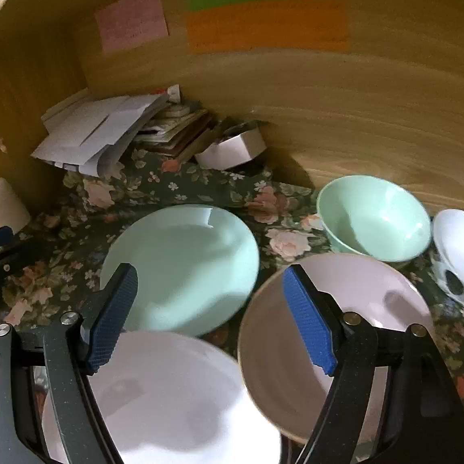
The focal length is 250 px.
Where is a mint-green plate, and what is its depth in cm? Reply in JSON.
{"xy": [184, 262], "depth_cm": 27.5}
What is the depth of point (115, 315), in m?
0.082
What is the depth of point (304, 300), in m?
0.085
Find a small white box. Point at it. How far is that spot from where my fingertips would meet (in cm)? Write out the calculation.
Where the fingertips would meet: pixel (211, 275), depth: about 12.9 cm
Small white box: pixel (232, 149), depth: about 27.7 cm
Ahead = object depth - fingertip depth = 27.7 - 12.9 = 14.8 cm
Right of the fingertips: about 2.6 cm
Down from the fingertips: about -10.2 cm
Straight-line distance = sqrt(ahead^2 + right^2 + down^2) = sqrt(14.8^2 + 2.6^2 + (-10.2)^2) = 18.2 cm
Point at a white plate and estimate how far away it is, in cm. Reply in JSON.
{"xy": [159, 395], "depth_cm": 16.4}
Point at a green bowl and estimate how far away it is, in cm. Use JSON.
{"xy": [374, 218], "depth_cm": 26.6}
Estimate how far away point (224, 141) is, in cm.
27.9
